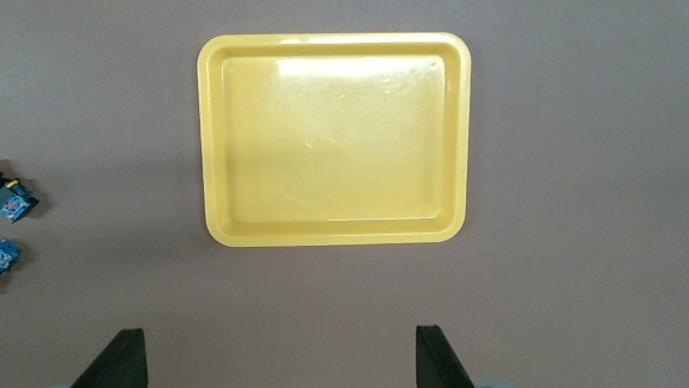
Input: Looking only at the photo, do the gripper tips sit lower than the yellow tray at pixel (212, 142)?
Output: Yes.
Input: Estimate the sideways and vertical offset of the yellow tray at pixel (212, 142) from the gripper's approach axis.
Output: Move 0.109 metres left and 0.043 metres up.
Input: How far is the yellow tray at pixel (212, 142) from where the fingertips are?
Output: About 0.431 metres straight-line.
